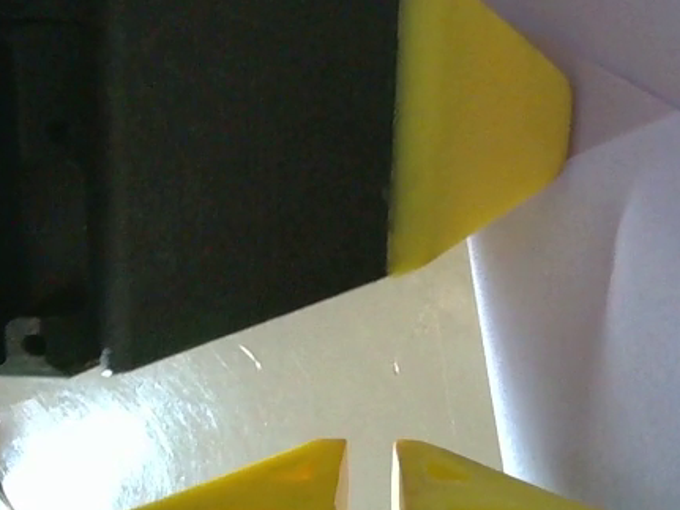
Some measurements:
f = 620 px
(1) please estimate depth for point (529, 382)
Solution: 109 mm.
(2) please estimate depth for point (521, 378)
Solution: 109 mm.
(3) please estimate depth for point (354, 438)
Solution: 139 mm.
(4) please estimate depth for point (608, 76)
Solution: 91 mm.
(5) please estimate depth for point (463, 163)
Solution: 74 mm.
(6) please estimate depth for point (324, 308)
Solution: 139 mm.
